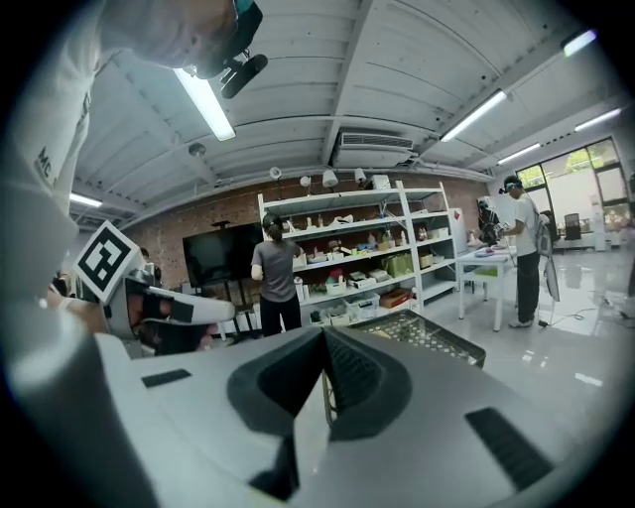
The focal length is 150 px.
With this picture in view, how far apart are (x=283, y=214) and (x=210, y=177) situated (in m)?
1.48

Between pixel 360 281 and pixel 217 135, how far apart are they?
233.6cm

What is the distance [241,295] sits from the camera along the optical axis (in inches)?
74.36

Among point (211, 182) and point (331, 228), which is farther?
point (211, 182)

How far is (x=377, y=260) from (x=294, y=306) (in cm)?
158.2

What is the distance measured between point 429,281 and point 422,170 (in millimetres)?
2338

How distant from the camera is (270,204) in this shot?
67.38 inches

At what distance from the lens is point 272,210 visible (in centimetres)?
194.8

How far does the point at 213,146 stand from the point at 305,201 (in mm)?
1604

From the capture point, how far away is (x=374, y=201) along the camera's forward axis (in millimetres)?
2463

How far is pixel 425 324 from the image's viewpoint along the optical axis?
688mm

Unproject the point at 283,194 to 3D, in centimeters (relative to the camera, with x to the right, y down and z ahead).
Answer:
(-67.8, -95.7, 239.2)

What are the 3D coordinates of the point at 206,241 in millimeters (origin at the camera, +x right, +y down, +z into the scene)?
(-1551, -133, 1696)

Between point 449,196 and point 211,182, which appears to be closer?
point 211,182

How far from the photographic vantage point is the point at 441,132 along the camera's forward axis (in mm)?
1762

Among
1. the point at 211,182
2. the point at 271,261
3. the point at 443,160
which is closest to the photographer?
the point at 271,261

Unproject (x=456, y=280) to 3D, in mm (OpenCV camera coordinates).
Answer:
(2431, 524, 2173)

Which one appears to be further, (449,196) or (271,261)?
(449,196)

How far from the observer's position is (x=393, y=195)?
2.25 meters

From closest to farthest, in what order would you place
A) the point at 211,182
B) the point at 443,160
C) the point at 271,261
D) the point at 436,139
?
1. the point at 271,261
2. the point at 436,139
3. the point at 211,182
4. the point at 443,160

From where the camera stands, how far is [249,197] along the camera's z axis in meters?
2.31

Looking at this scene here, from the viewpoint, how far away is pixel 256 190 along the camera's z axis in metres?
2.33

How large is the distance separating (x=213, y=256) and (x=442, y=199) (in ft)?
14.81
